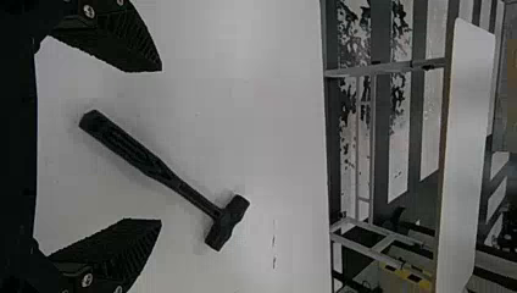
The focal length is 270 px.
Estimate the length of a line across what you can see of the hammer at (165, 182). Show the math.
Real size ~ 19.6 cm
Edge pixels: (80, 128), (234, 227)
Size in pixels = sqrt((234 - 80)**2 + (227 - 128)**2) = 183 px
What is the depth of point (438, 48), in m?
2.773
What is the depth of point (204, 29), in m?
0.299
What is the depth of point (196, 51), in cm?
29.6
